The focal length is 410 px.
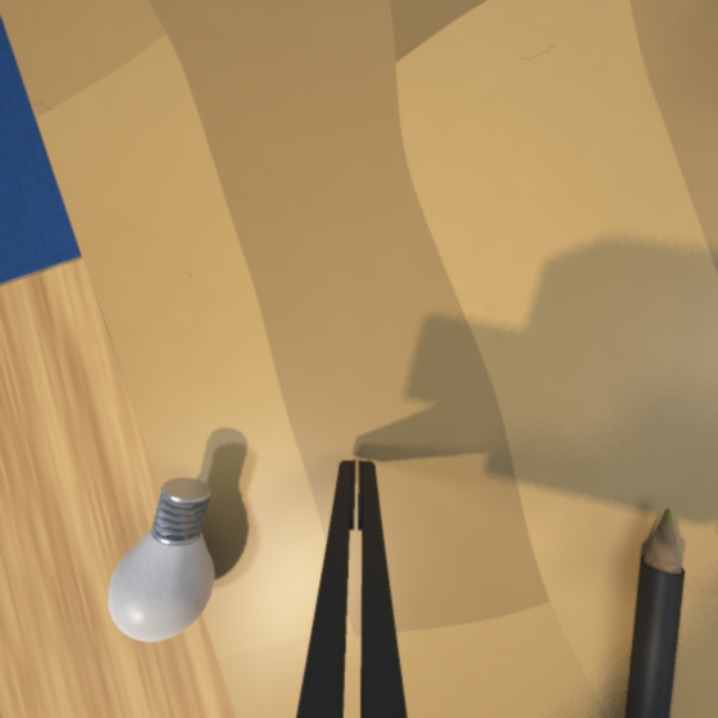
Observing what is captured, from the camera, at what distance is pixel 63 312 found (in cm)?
14.4

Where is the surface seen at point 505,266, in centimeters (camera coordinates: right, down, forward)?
(4.0, -2.6, 11.4)

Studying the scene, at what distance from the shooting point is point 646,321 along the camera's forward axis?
0.108 meters

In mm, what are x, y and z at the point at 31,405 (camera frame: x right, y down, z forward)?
(-118, 17, 149)

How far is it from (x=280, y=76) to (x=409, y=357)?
9.2 cm

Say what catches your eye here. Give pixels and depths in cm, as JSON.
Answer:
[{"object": "pen", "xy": [655, 626], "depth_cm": 10.3}, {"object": "bulb", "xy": [166, 568], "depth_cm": 11.4}]

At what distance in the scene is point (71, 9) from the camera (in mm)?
137

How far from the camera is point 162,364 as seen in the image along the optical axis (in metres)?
0.137

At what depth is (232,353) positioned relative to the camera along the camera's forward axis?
0.132m

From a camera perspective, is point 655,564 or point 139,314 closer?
point 655,564

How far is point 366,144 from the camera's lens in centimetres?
12.0

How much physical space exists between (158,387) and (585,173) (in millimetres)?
142

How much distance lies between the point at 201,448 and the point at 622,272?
0.134 metres

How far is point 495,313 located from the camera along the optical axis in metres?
0.115

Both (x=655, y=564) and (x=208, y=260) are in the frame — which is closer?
(x=655, y=564)

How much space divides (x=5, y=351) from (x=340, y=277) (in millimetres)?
127

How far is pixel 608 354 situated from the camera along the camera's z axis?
11.0 centimetres

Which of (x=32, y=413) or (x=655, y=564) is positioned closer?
(x=655, y=564)
